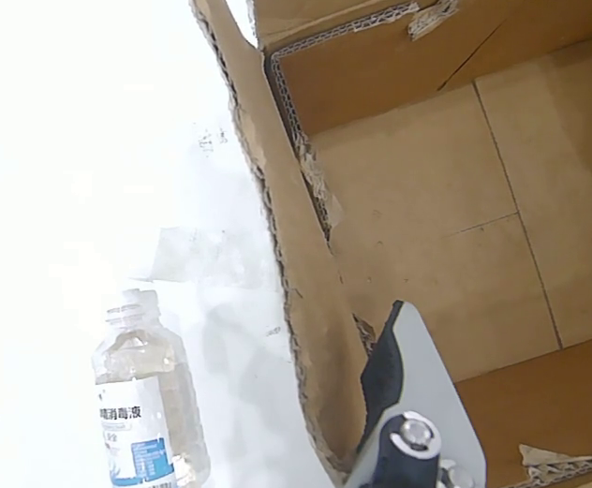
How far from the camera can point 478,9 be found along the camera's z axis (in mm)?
275

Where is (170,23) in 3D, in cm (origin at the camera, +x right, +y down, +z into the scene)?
(-10.4, -18.9, 38.1)

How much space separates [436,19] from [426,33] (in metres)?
0.013

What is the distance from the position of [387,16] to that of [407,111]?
0.161 meters

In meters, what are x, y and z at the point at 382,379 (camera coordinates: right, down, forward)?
(0.021, 0.034, 0.118)

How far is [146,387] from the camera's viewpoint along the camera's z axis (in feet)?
0.960

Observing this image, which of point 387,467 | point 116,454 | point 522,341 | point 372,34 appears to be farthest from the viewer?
point 522,341

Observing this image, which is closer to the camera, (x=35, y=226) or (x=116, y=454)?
(x=116, y=454)

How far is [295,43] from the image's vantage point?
23.3cm

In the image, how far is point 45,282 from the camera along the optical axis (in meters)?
0.345

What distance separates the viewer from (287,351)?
0.371m

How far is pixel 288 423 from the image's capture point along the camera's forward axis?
366 millimetres

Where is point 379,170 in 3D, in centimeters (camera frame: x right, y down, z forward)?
(6.4, -5.7, 39.0)

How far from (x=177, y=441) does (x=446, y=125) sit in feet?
1.053

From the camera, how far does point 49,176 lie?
13.93 inches

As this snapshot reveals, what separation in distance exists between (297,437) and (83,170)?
287 mm

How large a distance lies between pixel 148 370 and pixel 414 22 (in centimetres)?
26.2

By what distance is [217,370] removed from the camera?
1.189 feet

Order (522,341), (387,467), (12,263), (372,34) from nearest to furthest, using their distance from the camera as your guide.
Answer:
(387,467)
(372,34)
(12,263)
(522,341)

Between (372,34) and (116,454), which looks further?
(116,454)

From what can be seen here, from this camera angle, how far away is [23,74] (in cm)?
35.9

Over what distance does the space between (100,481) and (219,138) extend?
0.309 meters
